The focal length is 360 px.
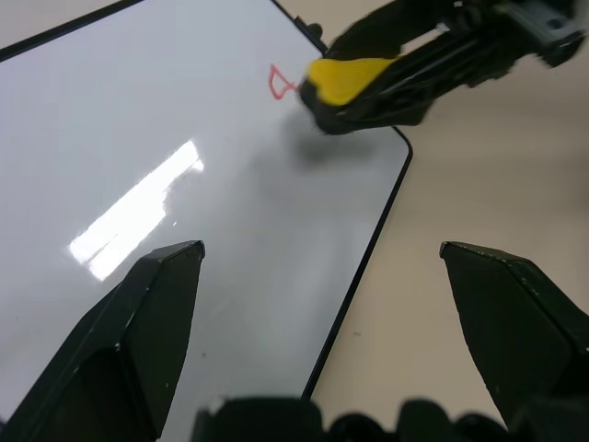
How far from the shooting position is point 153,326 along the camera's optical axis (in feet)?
0.222

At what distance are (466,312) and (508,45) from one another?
128mm

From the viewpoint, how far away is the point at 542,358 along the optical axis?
6.5 cm

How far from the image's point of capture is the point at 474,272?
0.287 feet

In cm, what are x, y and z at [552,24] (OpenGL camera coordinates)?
(10.2, 7.8, -14.1)

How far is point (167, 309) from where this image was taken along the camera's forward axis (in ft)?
0.244

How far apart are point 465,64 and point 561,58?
35mm

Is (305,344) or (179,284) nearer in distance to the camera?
(179,284)

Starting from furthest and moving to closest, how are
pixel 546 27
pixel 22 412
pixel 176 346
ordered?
pixel 546 27 > pixel 176 346 > pixel 22 412

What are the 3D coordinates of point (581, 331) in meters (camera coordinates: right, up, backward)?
(0.049, -0.018, -0.061)

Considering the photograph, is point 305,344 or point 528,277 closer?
point 528,277

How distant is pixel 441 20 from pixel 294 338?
0.590ft

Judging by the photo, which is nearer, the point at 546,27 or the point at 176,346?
the point at 176,346

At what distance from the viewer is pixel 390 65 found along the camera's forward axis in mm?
153

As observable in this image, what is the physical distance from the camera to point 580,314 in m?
0.064

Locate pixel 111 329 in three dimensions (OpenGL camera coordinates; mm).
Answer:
(-31, -18, -60)

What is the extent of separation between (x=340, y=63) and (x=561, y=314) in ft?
0.467

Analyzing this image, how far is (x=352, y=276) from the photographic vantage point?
8.45 inches

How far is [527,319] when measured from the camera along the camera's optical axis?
2.69 inches

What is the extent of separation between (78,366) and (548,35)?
0.183 meters

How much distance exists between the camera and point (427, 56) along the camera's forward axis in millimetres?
151

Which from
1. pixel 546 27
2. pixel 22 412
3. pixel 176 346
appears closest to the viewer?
pixel 22 412

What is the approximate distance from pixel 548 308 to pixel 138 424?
78mm
